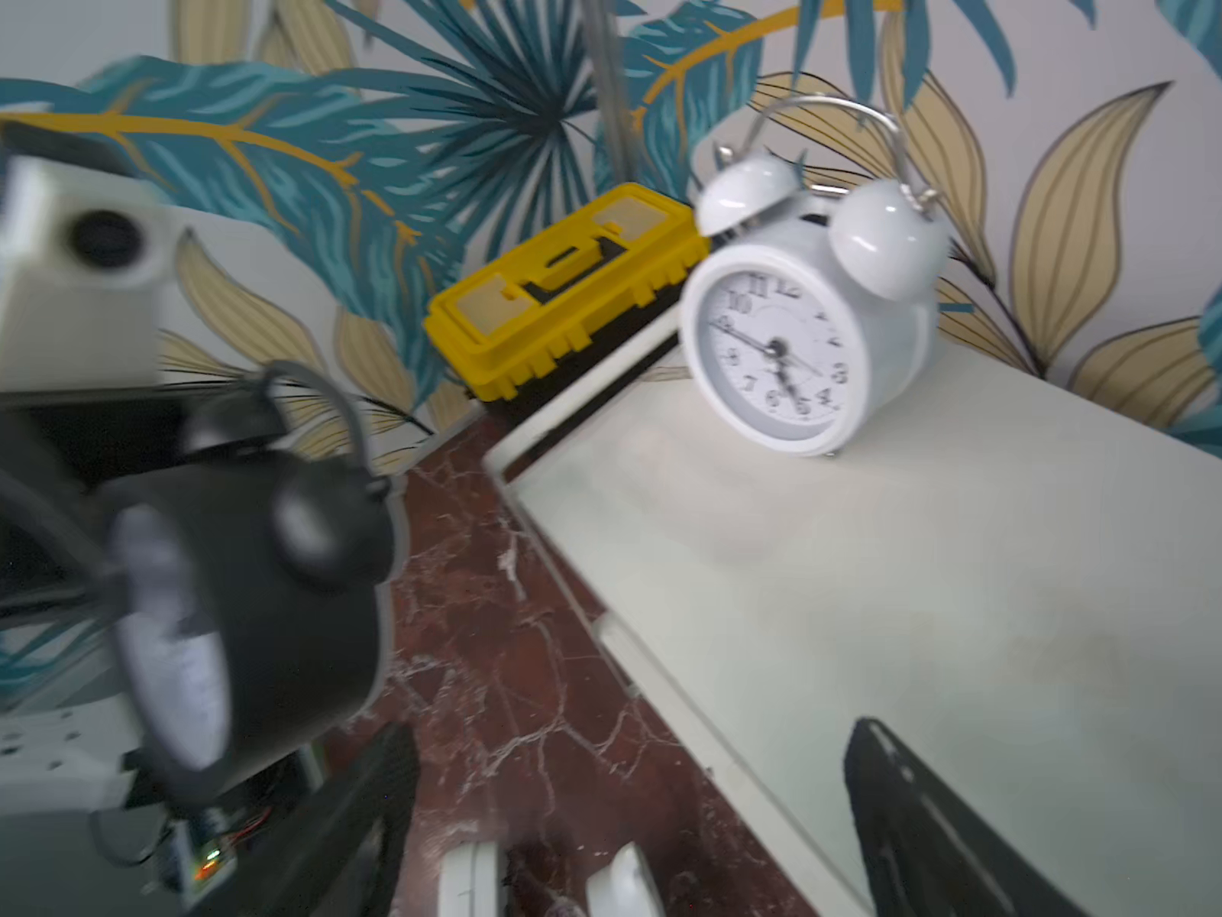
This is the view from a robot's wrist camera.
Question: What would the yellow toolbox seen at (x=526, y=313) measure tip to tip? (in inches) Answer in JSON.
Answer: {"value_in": 13.6}

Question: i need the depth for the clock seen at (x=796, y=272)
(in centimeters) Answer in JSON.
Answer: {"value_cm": 16.0}

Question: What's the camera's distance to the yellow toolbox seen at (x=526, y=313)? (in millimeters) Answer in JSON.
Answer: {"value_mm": 585}

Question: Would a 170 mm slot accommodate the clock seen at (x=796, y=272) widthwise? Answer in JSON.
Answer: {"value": true}

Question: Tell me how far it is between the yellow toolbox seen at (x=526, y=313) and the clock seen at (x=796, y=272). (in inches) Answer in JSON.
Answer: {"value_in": 18.4}

